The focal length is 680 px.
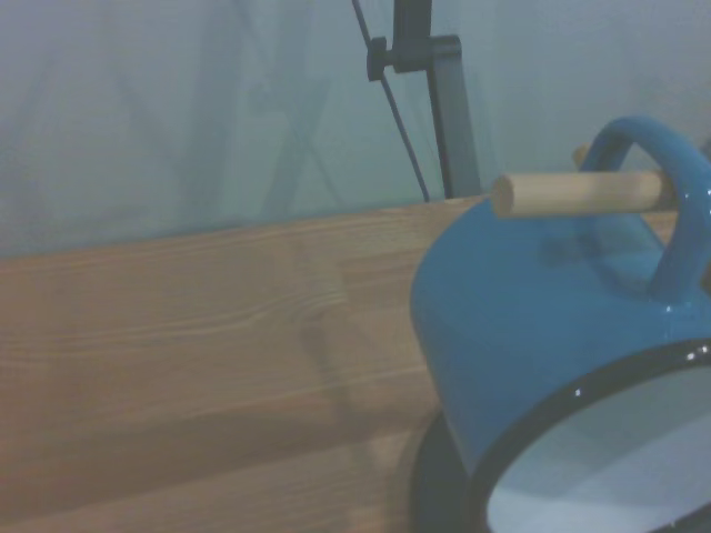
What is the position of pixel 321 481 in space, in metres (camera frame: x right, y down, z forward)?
(-0.015, 0.102, 0.331)

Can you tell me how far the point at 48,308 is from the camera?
39.2cm

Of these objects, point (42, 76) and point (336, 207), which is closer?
point (42, 76)

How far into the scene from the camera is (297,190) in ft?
2.761

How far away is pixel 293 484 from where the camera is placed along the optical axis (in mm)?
330

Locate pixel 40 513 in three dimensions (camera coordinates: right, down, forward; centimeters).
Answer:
(-14.2, 11.1, 31.4)

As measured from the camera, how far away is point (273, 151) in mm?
785

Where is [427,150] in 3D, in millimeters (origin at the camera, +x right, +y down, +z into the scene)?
(92, -149, 850)

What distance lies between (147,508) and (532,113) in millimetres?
672

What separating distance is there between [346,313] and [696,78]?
67.0 cm

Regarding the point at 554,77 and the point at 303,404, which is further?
the point at 554,77

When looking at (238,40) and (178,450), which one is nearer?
(178,450)

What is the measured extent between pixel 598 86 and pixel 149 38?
0.514m

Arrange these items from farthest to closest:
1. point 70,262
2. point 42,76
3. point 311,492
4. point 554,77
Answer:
point 554,77 > point 42,76 > point 70,262 > point 311,492

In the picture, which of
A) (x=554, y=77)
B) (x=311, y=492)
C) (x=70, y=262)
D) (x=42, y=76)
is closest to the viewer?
(x=311, y=492)

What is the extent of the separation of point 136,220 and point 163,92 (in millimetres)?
184

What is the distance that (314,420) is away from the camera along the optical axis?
0.354 m

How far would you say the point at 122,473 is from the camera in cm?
32.9

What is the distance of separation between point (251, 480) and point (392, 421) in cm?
7.7

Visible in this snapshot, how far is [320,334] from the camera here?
0.392 meters

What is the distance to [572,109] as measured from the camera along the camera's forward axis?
84.0 cm

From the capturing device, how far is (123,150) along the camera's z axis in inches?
28.88

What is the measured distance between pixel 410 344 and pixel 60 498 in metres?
0.194
